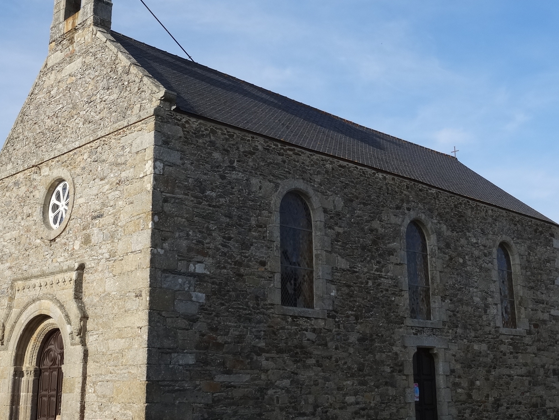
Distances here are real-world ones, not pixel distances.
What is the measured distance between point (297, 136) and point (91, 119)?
413 centimetres

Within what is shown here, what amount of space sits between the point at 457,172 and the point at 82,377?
44.4 feet

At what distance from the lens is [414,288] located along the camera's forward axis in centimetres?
1561

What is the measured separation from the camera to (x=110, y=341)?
36.3 ft

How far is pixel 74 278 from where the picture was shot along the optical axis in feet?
39.1

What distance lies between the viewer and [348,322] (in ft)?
44.6

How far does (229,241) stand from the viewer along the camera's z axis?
11.8 meters

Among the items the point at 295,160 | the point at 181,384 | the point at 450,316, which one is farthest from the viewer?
the point at 450,316

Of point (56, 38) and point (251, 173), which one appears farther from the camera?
point (56, 38)

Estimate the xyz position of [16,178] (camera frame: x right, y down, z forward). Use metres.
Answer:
(-5.62, -0.66, 14.54)

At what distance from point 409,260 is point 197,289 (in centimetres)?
617

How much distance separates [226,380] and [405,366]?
15.8 ft

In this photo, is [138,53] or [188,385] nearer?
[188,385]

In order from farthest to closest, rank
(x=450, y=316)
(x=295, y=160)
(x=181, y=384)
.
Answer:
(x=450, y=316), (x=295, y=160), (x=181, y=384)

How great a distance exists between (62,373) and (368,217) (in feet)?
22.2

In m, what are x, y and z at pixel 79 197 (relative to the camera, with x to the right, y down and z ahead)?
(-3.66, -0.24, 12.56)

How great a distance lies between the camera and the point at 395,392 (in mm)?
14255

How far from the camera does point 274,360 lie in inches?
476

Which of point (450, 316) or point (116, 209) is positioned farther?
point (450, 316)

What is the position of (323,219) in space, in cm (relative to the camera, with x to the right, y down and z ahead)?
(86, 19, 1361)

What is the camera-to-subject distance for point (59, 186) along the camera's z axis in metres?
13.4

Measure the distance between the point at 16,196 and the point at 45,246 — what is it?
191cm

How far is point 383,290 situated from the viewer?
1453 cm
